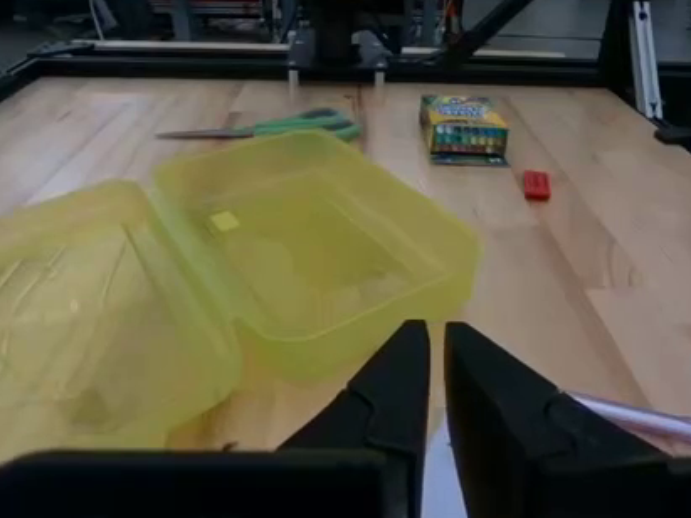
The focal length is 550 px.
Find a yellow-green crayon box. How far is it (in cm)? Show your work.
Position in the image: (466, 133)
Edge pixels: (425, 129), (509, 132)
Size in the image = sqrt((509 - 425)^2 + (132 - 129)^2) = 84 px
True size: about 7.8 cm
Depth = focal length * true size / size in the image = 550 * 7.8 / 84 = 51.1 cm
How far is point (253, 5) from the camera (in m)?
3.381
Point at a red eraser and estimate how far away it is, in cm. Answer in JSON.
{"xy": [537, 182], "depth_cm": 46.9}
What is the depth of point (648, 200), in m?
0.460
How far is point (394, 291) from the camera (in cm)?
33.1
